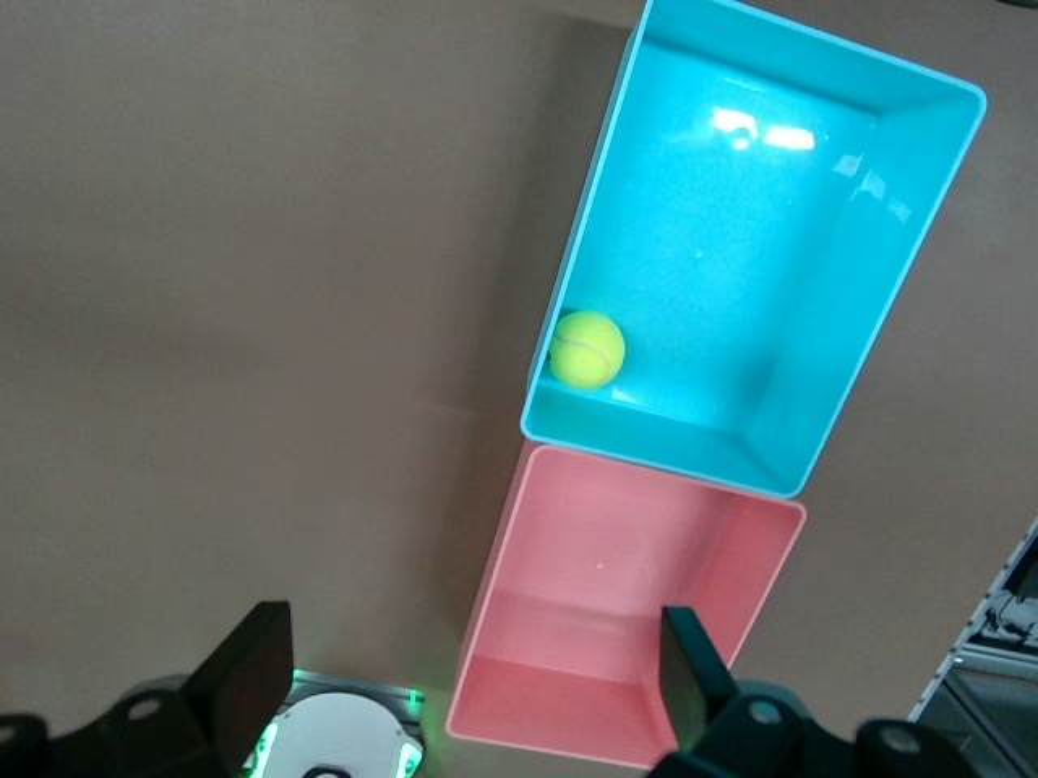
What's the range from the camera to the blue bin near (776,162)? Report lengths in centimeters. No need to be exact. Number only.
52
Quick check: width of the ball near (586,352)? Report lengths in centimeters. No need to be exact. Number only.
6
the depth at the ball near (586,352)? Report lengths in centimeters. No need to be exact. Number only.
50
